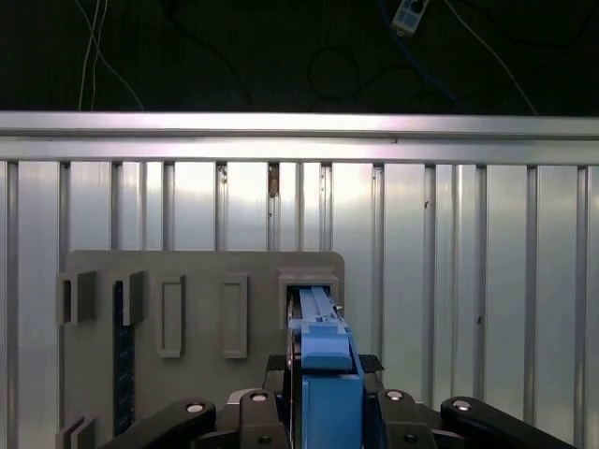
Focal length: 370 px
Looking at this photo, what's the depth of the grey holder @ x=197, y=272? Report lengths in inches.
I'd say 10.8 inches.
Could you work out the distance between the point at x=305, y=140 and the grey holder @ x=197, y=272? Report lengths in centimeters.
Approximately 12.9 centimeters.
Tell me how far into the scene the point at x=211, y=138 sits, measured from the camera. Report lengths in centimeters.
It's roughly 28.5 centimeters from the lens.
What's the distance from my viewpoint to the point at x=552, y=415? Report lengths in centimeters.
28.5 centimeters, roughly.
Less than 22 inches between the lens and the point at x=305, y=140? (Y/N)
Y
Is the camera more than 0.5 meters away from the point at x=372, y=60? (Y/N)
Y
